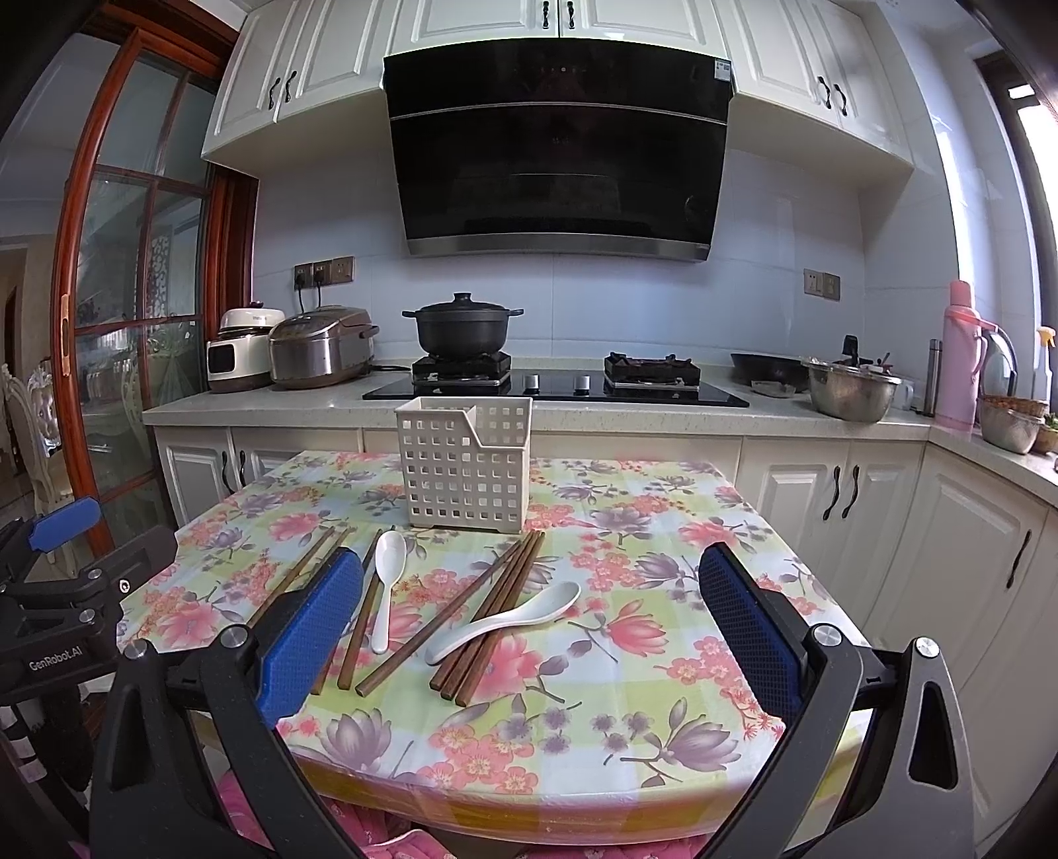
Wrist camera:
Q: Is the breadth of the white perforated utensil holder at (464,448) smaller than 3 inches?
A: no
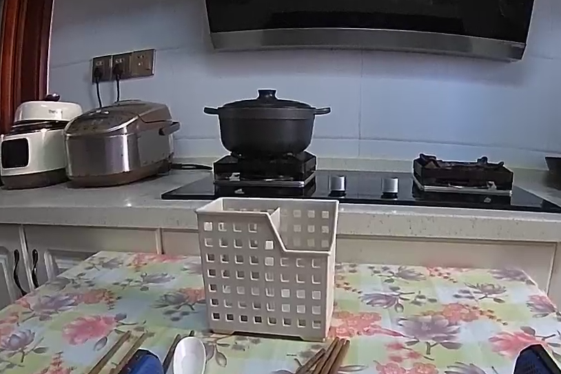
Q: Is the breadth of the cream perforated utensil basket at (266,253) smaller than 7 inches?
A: yes
